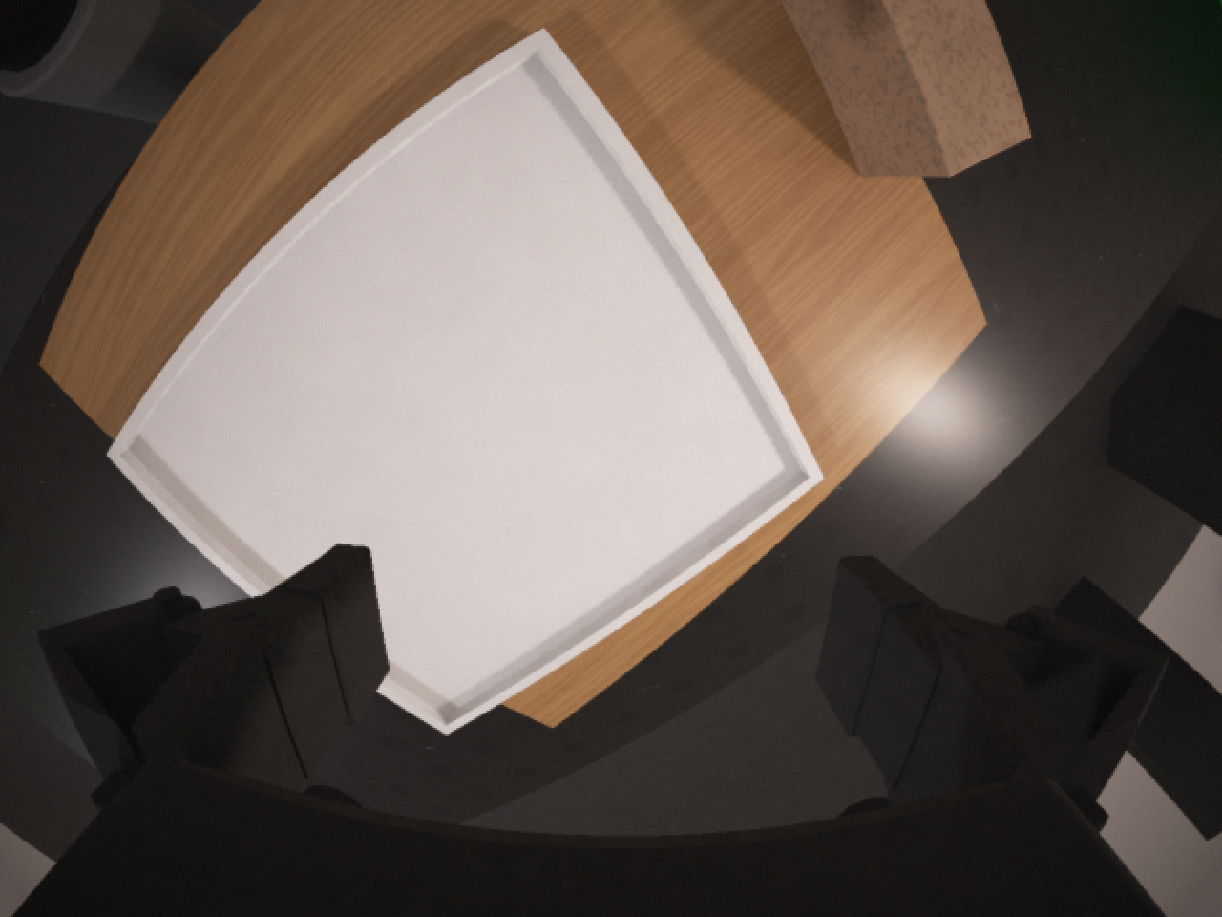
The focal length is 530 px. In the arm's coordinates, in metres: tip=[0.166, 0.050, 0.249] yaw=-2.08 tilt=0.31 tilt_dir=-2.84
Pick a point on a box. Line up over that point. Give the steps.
Box: at (913, 83)
Going straight down, the gripper lands at: (523, 364)
Gap right in the image ≈ 0.156 m
Gap up in the image ≈ 0.143 m
Image right, in the arm's axes = (cos(yaw), sin(yaw)) = (cos(-2.08), sin(-2.08)) = (-0.487, -0.873)
Image up, in the arm's axes = (-sin(yaw), cos(yaw)) = (0.873, -0.487)
Move = gap right × image right + gap up × image up = 0.156 × (-0.487, -0.873) + 0.143 × (0.873, -0.487) = (0.049, -0.206) m
New position = tip + move = (0.166, 0.050) + (0.049, -0.206) = (0.215, -0.156) m
Length of the move = √(0.049² + (-0.206)²) = 0.212 m
Lined up to begin with (within 0.02 m)? 0.212 ≥ 0.02, so no
